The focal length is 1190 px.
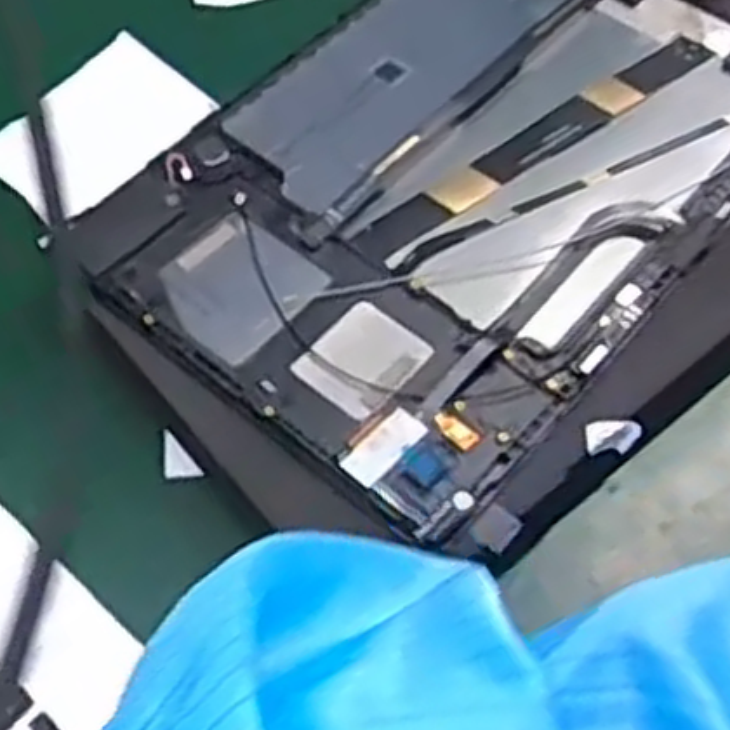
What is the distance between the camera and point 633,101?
380 mm

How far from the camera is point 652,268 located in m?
0.34

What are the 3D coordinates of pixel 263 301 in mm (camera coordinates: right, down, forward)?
(-29, -18, 339)

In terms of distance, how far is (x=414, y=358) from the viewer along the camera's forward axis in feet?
1.08

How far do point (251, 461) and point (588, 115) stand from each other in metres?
0.16

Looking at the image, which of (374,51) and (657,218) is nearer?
(657,218)

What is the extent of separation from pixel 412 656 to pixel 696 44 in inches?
10.05

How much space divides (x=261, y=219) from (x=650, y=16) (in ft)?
0.52

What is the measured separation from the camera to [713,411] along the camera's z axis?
0.35 meters

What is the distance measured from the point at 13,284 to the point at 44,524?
3.34 inches

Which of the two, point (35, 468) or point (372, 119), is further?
point (372, 119)

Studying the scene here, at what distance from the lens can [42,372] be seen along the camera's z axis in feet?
1.17

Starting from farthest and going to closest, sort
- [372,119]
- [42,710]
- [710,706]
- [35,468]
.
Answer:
[372,119] → [35,468] → [42,710] → [710,706]

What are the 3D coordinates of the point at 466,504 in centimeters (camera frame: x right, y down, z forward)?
(2.6, 3.5, 30.4)

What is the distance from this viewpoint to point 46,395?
0.35 meters

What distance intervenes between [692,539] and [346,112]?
0.17 meters

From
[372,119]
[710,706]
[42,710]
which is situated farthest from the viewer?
[372,119]

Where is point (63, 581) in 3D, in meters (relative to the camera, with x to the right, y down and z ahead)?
(-0.079, 0.056, 0.320)

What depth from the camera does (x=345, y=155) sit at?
1.207 feet

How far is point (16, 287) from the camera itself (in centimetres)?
37.2

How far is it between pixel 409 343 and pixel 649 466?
0.257 feet

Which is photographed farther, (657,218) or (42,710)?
(657,218)

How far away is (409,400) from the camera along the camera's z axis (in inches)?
12.61
